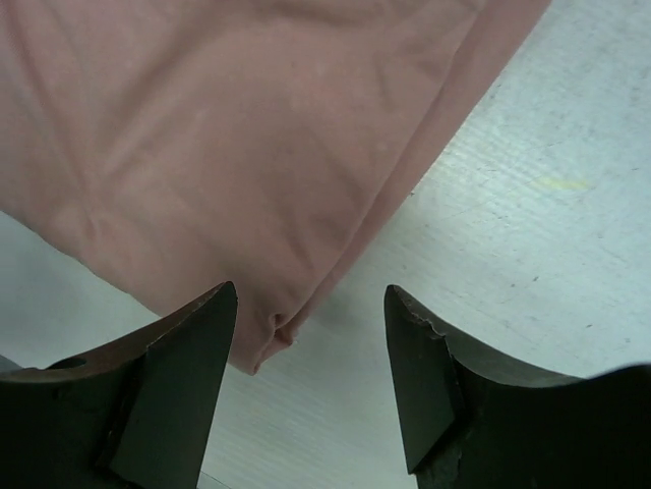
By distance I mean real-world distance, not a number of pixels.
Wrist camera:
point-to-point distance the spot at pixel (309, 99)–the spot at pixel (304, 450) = 7.2 in
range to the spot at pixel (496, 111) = 6.9 in
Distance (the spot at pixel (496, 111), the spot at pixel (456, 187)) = 1.5 in
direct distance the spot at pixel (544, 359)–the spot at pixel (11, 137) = 11.1 in
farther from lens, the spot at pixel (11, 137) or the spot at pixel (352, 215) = The spot at pixel (11, 137)
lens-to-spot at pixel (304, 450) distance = 8.7 in
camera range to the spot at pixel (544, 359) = 7.6 in
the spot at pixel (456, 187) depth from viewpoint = 7.2 in
